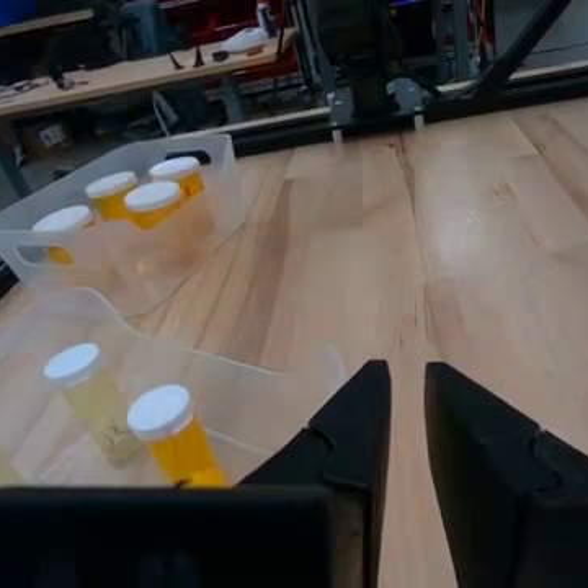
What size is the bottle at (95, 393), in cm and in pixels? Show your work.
True size ≈ 6.8 cm
Endpoints: (63, 350), (138, 450)
Size in the image = √((138 − 63)² + (450 − 350)²) = 125 px
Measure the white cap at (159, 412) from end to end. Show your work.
True size ≈ 2.7 cm
Endpoints: (128, 420), (192, 404)
Size in the image = √((192 − 128)² + (420 − 404)²) = 66 px
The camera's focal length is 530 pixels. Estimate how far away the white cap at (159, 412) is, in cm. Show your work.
Depth = focal length × true size ÷ size in the image = 530 × 2.7 ÷ 66 = 21.7 cm
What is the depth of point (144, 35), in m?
3.048
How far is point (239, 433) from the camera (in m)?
0.292
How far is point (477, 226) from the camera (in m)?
0.442
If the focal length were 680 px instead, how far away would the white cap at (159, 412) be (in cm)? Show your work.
Depth = focal length × true size ÷ size in the image = 680 × 2.7 ÷ 66 = 27.8 cm
